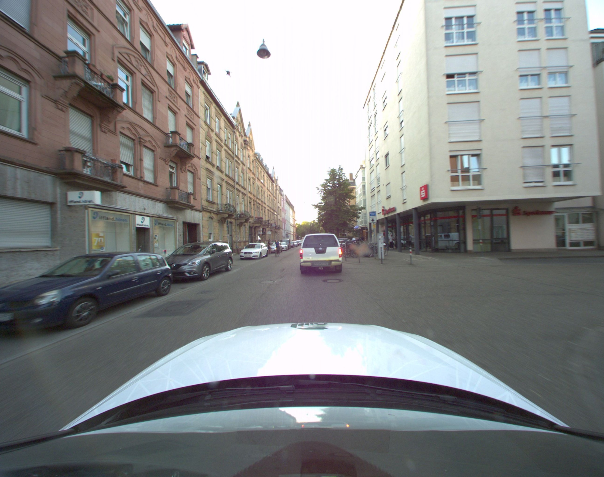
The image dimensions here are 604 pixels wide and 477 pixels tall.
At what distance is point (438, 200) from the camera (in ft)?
42.6

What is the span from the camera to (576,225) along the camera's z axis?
50.6ft

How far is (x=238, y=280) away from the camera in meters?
9.30

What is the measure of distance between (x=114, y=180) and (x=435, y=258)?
1707 centimetres

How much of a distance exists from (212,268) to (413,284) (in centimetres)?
843

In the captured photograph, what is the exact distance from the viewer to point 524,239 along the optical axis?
15.1m

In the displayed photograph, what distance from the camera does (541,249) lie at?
15078mm

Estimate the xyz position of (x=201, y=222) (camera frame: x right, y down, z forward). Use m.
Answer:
(-8.70, -1.19, 18.78)

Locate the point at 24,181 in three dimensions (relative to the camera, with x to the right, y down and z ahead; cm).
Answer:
(-917, -178, 736)

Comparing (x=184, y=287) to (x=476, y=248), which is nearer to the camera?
(x=184, y=287)

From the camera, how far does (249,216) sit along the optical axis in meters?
29.4

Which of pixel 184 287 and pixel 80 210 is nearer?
pixel 184 287

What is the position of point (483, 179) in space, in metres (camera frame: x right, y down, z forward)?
(10.13, -3.26, 12.95)

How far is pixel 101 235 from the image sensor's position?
35.0ft

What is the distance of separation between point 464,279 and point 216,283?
29.3 ft

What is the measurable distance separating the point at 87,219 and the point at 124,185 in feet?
6.66

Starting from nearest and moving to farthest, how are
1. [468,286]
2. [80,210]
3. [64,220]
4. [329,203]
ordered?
1. [468,286]
2. [64,220]
3. [80,210]
4. [329,203]

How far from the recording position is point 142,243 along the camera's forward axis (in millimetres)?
12877

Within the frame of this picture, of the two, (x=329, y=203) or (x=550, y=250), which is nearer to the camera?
(x=550, y=250)

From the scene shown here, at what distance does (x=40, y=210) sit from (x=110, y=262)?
548 centimetres

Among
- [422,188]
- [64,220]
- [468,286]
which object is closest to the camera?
[468,286]

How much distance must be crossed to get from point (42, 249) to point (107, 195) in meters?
3.43

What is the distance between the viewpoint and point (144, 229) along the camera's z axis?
12.8 metres
